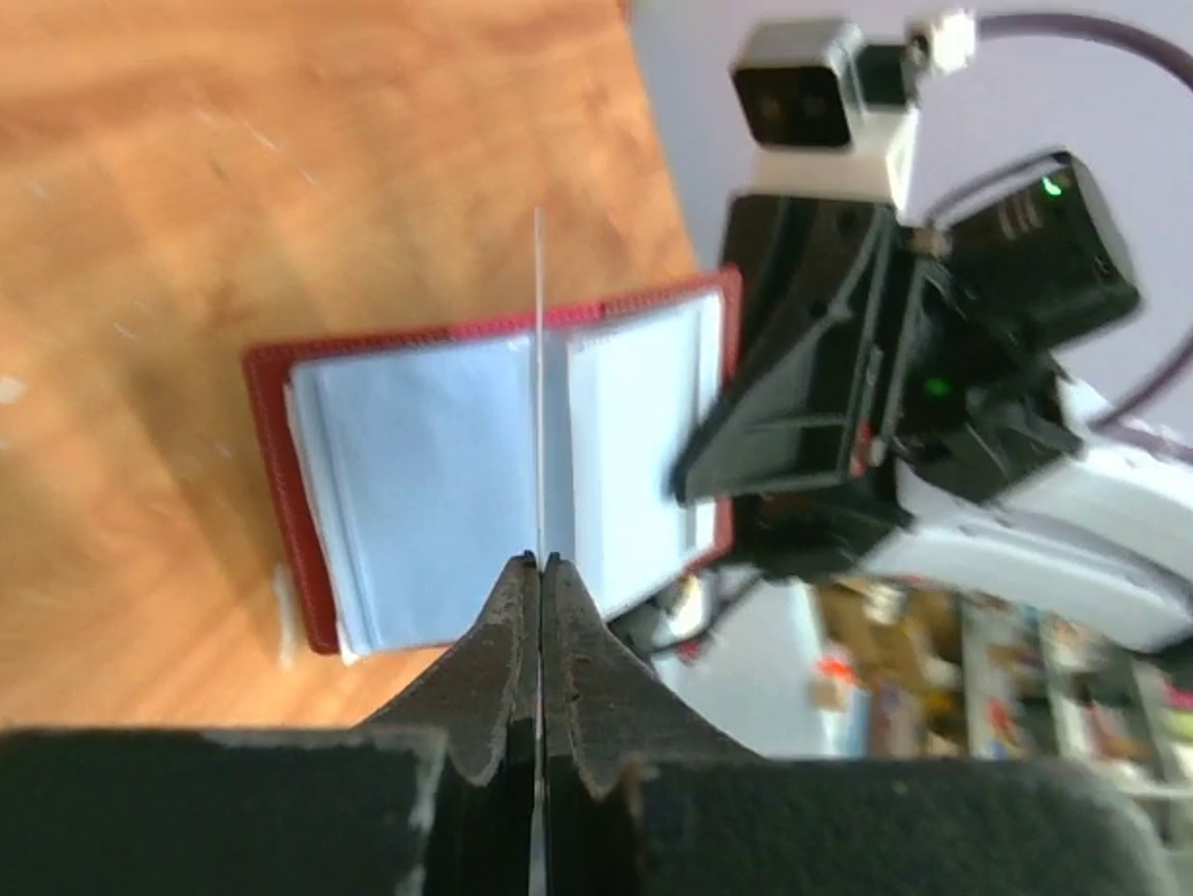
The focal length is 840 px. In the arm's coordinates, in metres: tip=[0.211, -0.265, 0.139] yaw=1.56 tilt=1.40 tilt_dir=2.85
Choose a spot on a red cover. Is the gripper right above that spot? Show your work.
Red cover: at (269, 360)
Going straight down, the gripper lands at: (101, 627)
Error right in the image ≈ 0.003 m
Error up in the image ≈ 0.066 m
Image right, in the arm's axes = (cos(yaw), sin(yaw)) = (cos(1.56), sin(1.56)) = (0.011, 1.000)
Image up, in the arm's axes = (-sin(yaw), cos(yaw)) = (-1.000, 0.011)
Move = error right × image right + error up × image up = 0.003 × (0.011, 1.000) + 0.066 × (-1.000, 0.011) = (-0.066, 0.004) m
Target = tip + move = (0.211, -0.265) + (-0.066, 0.004) = (0.145, -0.261) m
Distance to move = √((-0.066)² + 0.004²) = 0.066 m
Lined up (within 0.02 m)? 0.066 ≥ 0.02, so no
